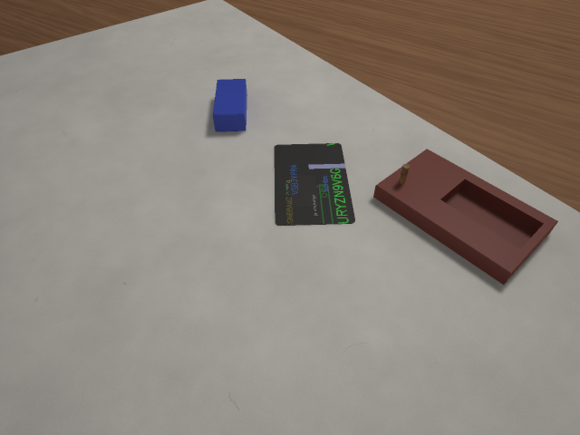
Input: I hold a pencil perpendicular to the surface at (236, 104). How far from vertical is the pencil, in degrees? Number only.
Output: 0
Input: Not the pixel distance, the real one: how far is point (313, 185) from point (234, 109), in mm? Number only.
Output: 98
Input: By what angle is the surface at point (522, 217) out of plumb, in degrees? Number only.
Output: 1
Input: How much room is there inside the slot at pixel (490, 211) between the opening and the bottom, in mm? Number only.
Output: 10
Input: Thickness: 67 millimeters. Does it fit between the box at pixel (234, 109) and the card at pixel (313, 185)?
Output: no
